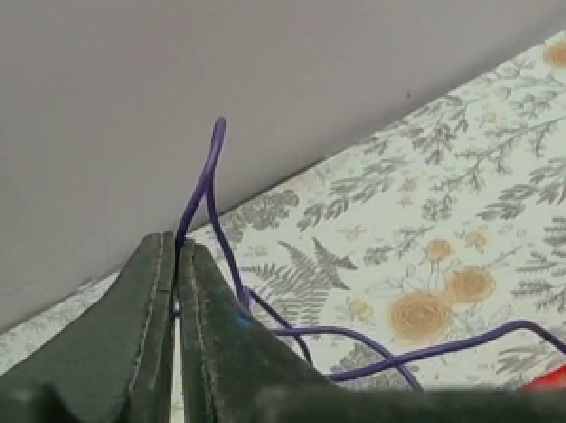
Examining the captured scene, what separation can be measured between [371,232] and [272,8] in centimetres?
18.5

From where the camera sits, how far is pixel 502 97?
648 mm

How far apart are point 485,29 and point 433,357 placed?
0.309 meters

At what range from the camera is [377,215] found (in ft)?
1.949

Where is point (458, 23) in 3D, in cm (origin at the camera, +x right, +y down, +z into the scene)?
(14.7, -15.9, 64.4)

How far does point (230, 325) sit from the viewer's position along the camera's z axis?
98 millimetres

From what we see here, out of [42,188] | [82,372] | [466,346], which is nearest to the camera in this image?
[82,372]

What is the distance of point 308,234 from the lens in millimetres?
597

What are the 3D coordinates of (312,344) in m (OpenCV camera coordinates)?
(0.019, 0.091, 0.528)

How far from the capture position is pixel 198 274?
0.395 feet

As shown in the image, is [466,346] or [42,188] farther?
[42,188]

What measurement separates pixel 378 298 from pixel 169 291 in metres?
0.438

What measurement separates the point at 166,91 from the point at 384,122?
0.209m

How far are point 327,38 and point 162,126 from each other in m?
0.148

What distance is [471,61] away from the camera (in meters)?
0.675

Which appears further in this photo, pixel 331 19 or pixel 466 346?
pixel 331 19

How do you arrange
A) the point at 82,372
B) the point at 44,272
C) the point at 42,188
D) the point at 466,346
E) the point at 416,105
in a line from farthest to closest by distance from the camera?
the point at 416,105
the point at 44,272
the point at 42,188
the point at 466,346
the point at 82,372

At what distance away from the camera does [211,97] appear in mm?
571

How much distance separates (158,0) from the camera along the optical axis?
0.503 metres

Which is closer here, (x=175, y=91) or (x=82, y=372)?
(x=82, y=372)

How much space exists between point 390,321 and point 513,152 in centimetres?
17.8

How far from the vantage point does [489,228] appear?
558 millimetres

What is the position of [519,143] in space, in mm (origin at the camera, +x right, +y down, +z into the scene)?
(183, -54, 607)
